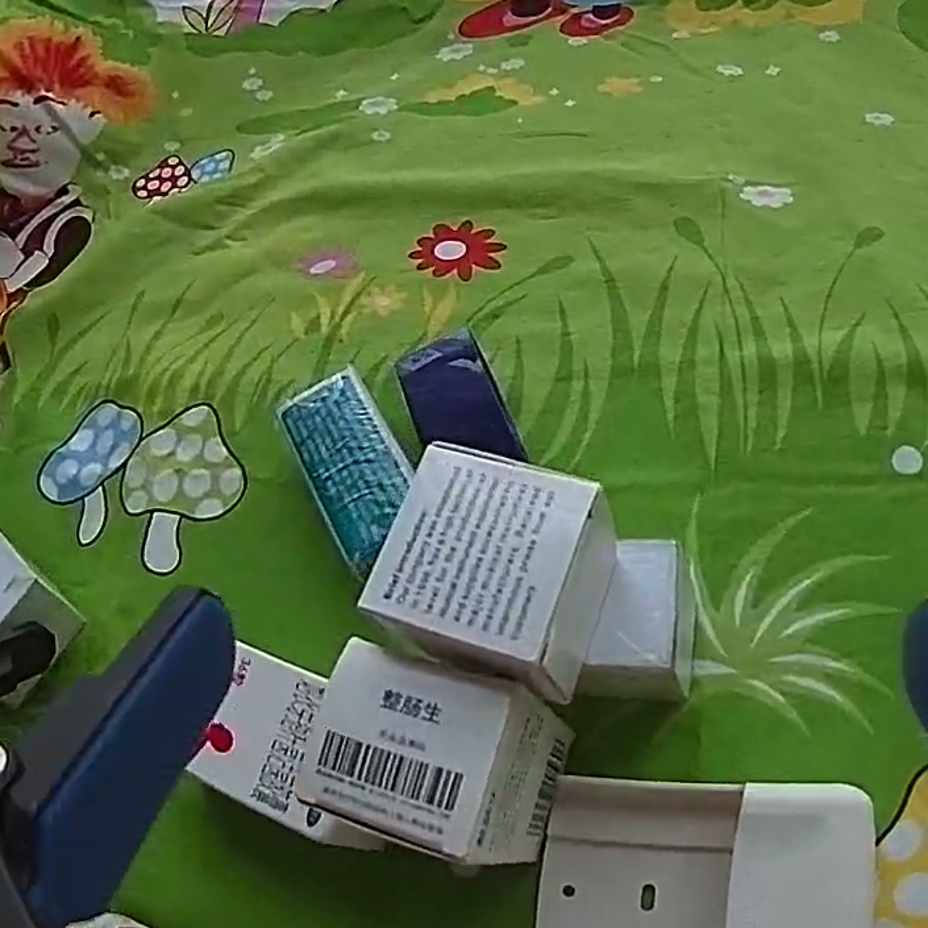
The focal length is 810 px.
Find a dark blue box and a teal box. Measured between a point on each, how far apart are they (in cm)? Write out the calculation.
Dark blue box: pixel (461, 402), depth ≈ 24.9 cm
Teal box: pixel (342, 467), depth ≈ 23.8 cm
Gap in the image plane ≈ 4.0 cm
Depth gap = 24.9 - 23.8 = 1.1 cm
Total distance = √(gap in the image plane² + depth gap²) = √(4.0² + 1.1²) = 4.1 cm
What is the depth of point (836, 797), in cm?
16.4
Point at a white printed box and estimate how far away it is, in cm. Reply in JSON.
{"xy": [487, 566], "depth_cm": 15.6}
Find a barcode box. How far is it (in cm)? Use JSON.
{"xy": [428, 750], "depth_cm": 14.5}
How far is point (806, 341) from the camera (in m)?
0.27
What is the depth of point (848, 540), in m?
0.23
